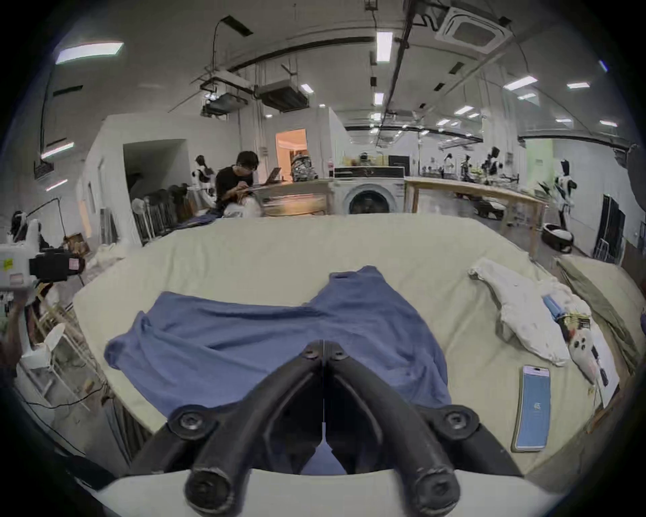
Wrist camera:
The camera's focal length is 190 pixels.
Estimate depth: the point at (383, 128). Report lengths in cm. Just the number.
637.2
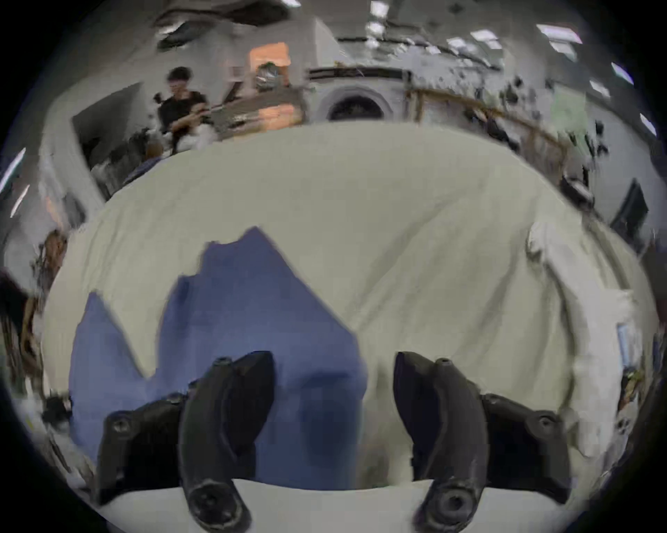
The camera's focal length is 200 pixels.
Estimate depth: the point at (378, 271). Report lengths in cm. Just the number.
17.6
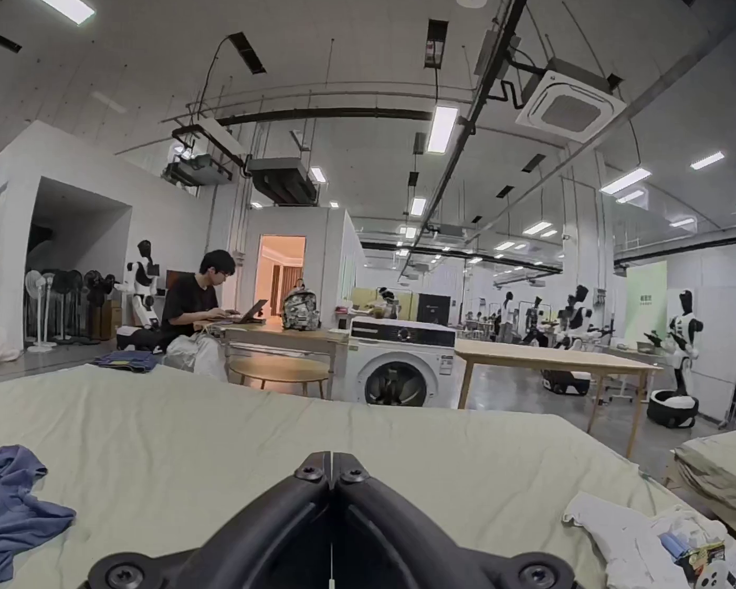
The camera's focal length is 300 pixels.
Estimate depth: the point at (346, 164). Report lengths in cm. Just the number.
842.8
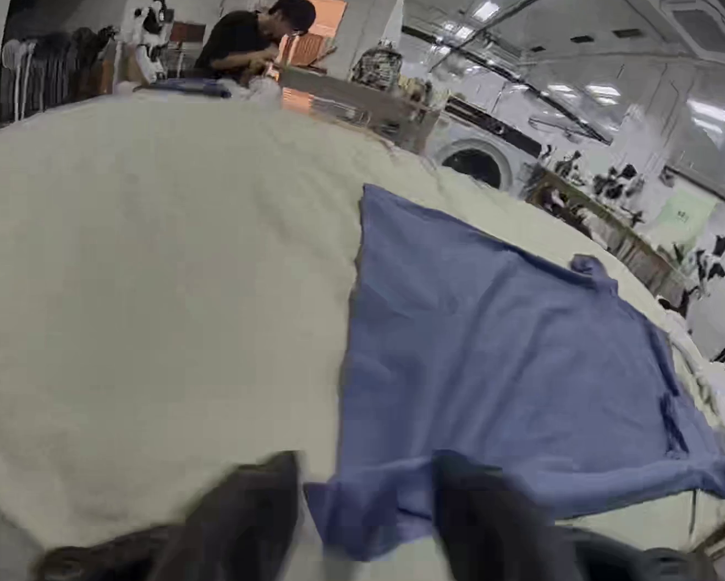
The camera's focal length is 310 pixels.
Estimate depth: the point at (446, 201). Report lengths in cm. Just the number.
57.7
